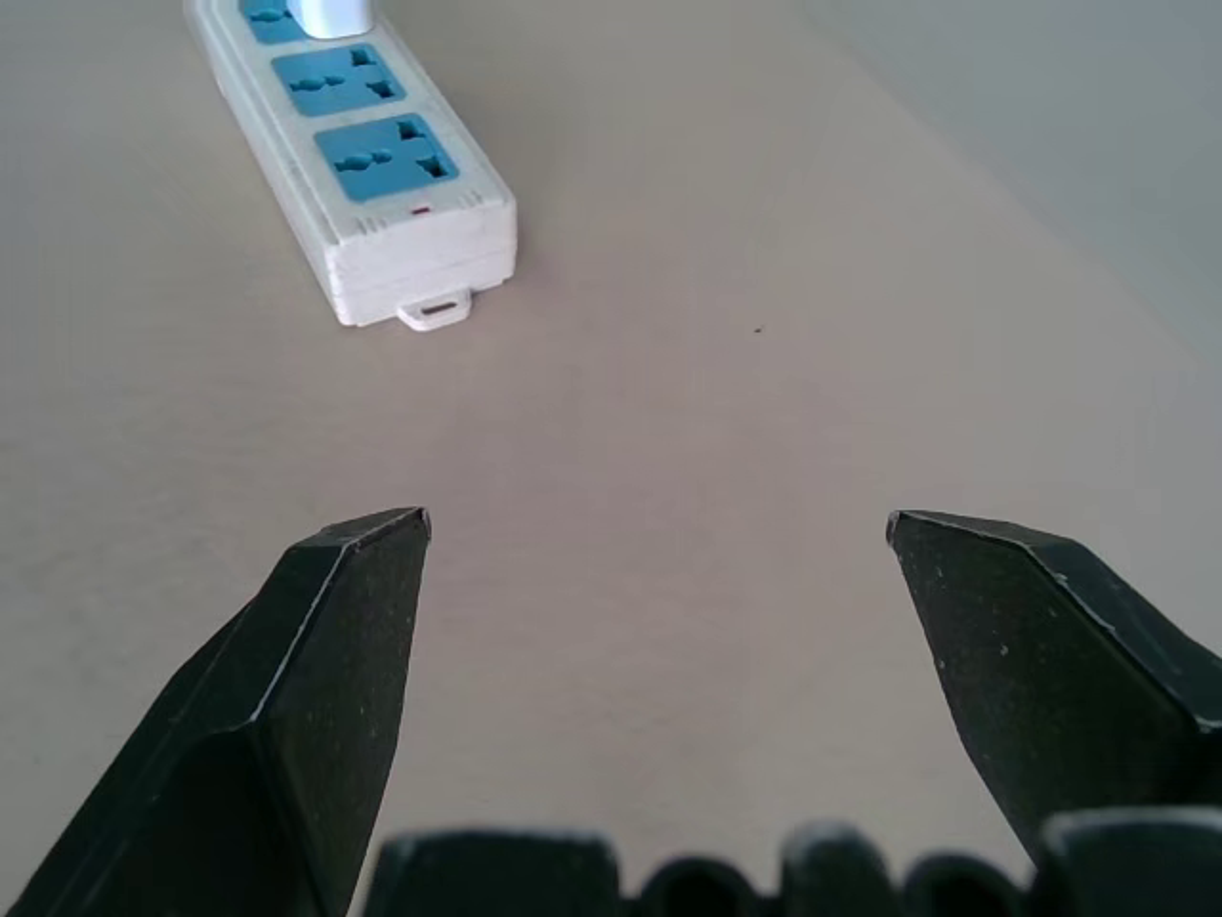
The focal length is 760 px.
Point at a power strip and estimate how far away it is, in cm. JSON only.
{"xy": [401, 211], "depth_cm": 21.7}
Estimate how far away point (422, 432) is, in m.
0.220
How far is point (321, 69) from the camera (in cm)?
24.6
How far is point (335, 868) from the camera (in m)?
0.068
